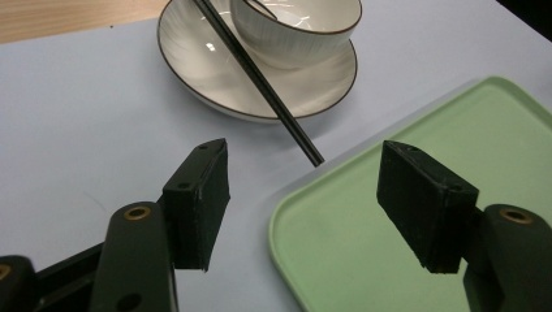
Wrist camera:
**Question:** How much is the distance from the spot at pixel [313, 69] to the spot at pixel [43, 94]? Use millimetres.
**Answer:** 231 millimetres

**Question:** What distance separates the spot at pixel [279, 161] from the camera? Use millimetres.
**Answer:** 234 millimetres

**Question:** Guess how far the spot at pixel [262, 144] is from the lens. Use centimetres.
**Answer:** 23.9 centimetres

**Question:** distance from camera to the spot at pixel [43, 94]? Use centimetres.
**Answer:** 21.9 centimetres

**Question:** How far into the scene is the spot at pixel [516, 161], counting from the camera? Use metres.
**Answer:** 0.296 metres

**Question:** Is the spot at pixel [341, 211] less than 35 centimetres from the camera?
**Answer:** Yes

